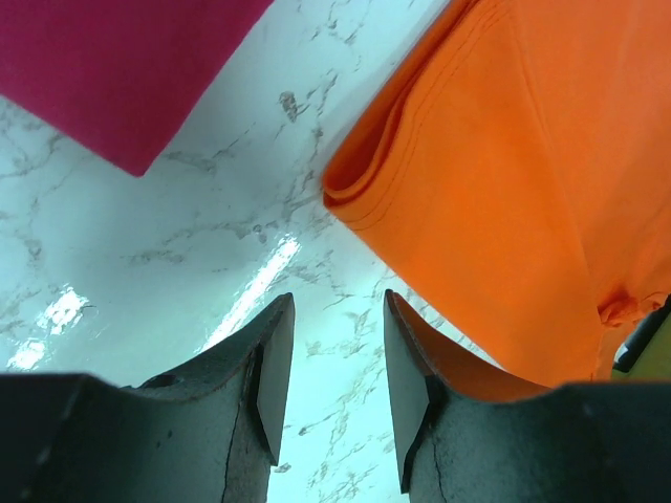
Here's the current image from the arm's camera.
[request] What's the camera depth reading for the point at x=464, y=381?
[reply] 0.075 m
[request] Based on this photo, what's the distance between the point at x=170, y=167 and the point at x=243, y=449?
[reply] 0.088 m
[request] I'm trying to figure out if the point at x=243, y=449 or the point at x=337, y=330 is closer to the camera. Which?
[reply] the point at x=243, y=449
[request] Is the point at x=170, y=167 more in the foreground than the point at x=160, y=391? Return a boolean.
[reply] false
